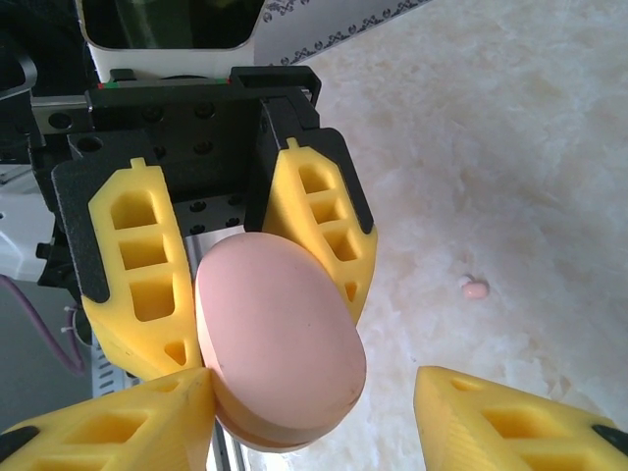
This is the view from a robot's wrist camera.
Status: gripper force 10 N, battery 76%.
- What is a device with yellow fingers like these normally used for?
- Gripping and holding objects.
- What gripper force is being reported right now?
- The reported gripper force is 10 N.
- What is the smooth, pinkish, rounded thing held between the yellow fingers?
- It looks like an egg-shaped object with a smooth, pale pink surface.
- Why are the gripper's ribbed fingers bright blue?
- They're actually yellow, not blue.
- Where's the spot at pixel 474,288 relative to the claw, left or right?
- right
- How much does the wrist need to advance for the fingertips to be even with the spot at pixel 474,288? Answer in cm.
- 23.3cm
